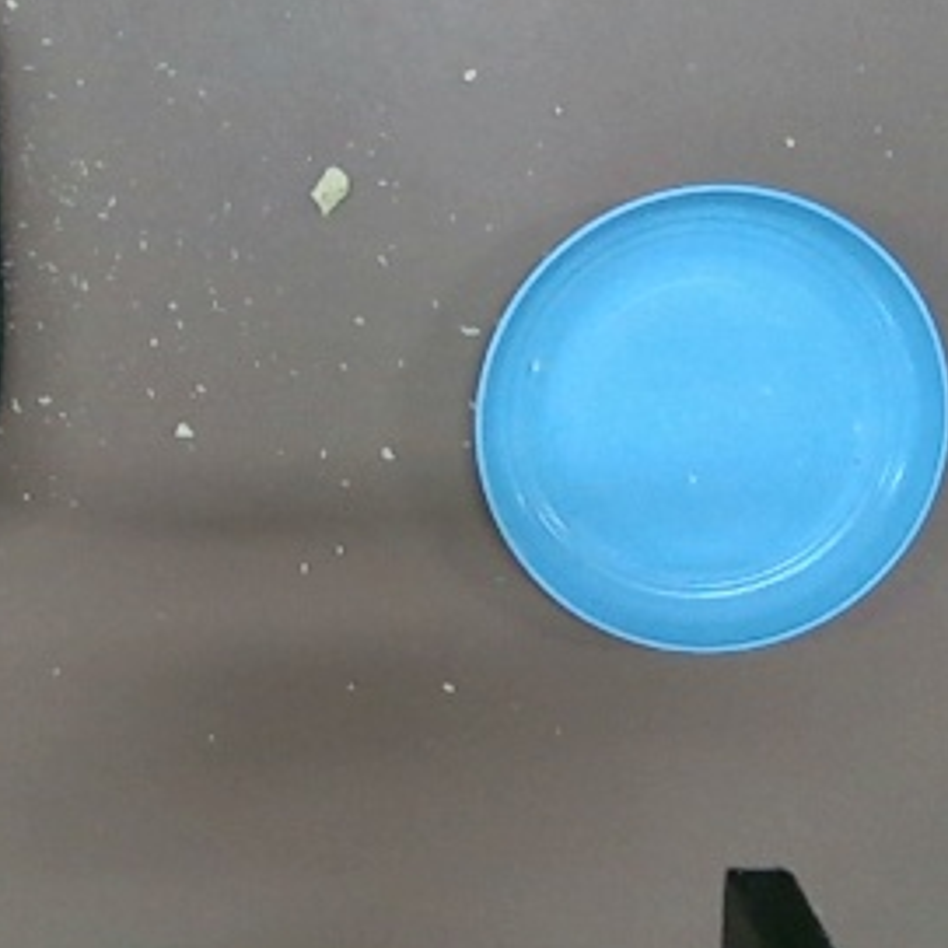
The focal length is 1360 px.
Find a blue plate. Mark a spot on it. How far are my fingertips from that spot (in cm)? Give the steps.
Where the fingertips would meet: at (328, 898), depth ≈ 16.4 cm
Blue plate: at (718, 404), depth ≈ 58.1 cm
Ahead = object depth − fingertip depth = 58.1 − 16.4 = 41.7 cm
Right of the fingertips ≈ 14.1 cm
Down from the fingertips ≈ -5.4 cm
Distance = √(ahead² + right² + down²) = √(41.7² + 14.1² + (-5.4)²) = 44.3 cm
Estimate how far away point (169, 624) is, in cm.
60.3
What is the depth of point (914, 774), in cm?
61.1
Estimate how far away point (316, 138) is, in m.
0.570
